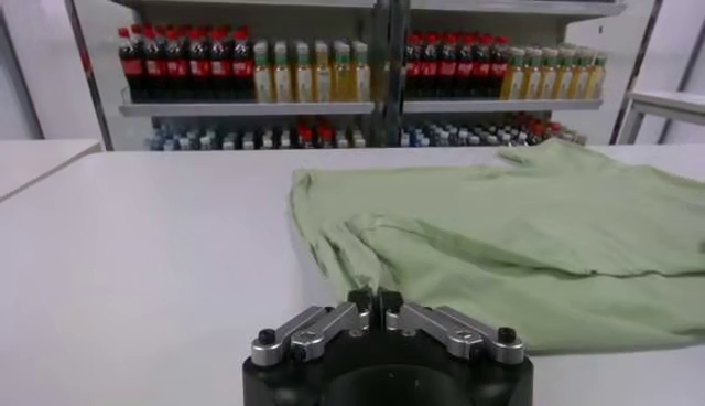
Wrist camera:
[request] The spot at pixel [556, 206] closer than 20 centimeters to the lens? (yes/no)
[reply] No
